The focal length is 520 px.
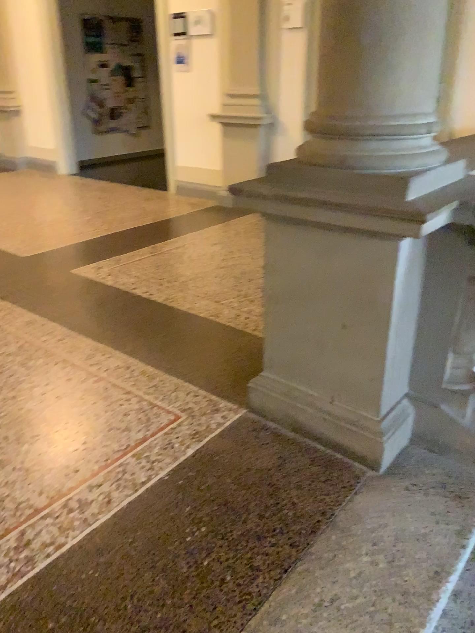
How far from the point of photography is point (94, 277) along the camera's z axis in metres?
3.51

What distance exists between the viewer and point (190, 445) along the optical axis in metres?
1.93

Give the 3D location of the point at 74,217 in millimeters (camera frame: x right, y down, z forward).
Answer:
(-1522, -863, 4918)

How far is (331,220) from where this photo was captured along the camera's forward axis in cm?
152

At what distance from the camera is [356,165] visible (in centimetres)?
158

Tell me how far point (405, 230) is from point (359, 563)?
36.7 inches

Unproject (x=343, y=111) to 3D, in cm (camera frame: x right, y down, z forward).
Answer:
(31, -58, 154)

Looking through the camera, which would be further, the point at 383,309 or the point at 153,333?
the point at 153,333

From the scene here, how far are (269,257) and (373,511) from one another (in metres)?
0.88

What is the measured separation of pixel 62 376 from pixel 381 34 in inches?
72.7

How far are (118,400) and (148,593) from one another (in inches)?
36.9

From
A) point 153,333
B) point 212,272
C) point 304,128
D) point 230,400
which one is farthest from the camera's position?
point 212,272

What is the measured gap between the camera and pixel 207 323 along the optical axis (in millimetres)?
2848

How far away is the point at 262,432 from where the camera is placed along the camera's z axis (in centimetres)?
199

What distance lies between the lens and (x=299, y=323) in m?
1.83

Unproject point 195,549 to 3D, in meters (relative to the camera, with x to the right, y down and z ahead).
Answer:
(-0.12, 0.68, 1.50)

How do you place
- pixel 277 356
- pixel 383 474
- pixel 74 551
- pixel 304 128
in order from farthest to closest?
pixel 277 356 → pixel 383 474 → pixel 304 128 → pixel 74 551

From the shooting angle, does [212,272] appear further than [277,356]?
Yes

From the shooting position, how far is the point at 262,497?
66.1 inches

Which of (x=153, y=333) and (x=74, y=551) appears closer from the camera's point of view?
(x=74, y=551)

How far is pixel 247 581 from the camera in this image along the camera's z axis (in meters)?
1.40

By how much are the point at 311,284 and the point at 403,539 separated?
816mm

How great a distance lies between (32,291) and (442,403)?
251 cm
